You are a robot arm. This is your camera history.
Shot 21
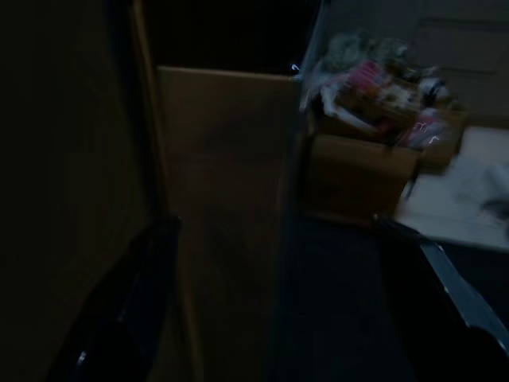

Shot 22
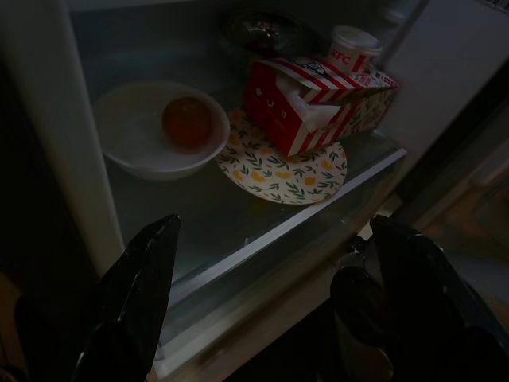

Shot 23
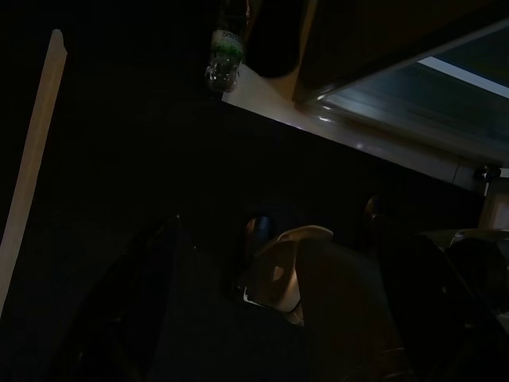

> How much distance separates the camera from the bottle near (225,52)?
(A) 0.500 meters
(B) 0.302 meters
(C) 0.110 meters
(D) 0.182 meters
A
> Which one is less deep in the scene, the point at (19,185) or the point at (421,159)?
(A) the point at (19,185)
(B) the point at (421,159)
A
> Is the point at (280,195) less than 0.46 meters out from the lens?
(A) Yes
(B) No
B
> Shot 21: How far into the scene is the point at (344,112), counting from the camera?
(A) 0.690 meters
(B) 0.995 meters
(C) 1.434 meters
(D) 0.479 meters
B
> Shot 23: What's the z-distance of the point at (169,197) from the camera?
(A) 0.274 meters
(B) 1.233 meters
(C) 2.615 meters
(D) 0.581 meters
D
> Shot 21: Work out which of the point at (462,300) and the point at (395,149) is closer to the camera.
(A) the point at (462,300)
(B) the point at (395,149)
A
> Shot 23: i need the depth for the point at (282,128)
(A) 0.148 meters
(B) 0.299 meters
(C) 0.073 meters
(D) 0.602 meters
D
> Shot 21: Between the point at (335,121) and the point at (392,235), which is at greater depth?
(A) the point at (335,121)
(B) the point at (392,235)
A
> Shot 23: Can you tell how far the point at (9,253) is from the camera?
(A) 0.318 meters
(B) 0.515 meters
B
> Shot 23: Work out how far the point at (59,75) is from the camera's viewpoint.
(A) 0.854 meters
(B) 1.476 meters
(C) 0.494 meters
C
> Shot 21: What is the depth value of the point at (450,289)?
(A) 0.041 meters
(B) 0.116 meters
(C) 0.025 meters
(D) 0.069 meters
D
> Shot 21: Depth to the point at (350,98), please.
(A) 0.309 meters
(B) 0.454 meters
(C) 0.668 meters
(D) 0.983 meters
D
